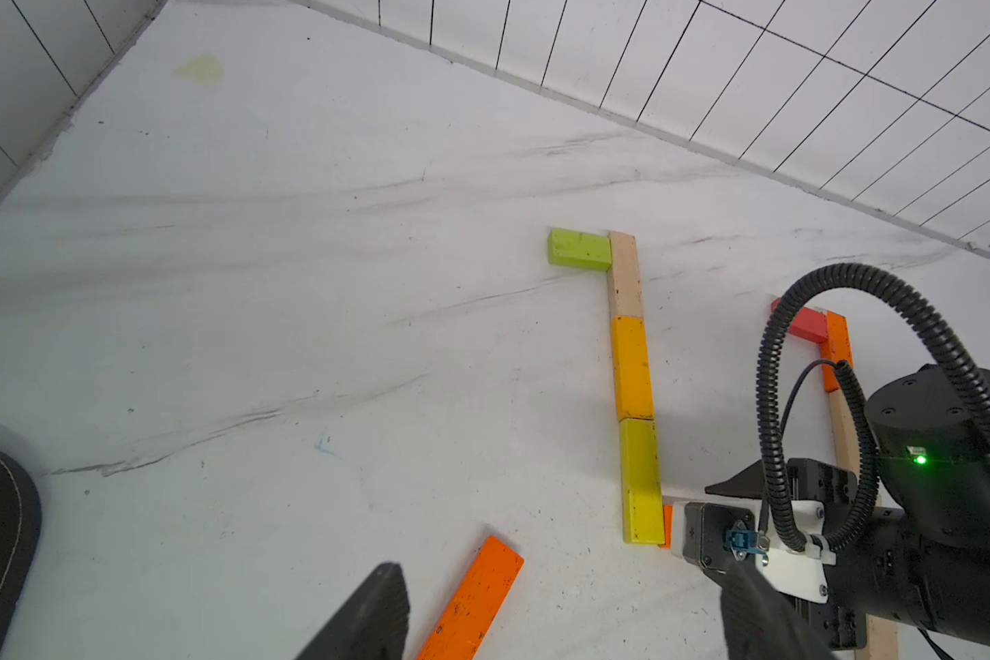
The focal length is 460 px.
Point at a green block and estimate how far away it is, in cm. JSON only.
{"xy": [579, 248], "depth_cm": 43.4}
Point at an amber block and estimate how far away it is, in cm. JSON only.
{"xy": [631, 368], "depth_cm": 39.9}
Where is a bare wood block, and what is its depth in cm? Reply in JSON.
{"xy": [626, 273], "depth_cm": 43.8}
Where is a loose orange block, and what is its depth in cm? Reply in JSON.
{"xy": [465, 620], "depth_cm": 28.9}
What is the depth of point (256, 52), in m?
0.428
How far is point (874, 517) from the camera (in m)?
0.268
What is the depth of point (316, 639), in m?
0.072
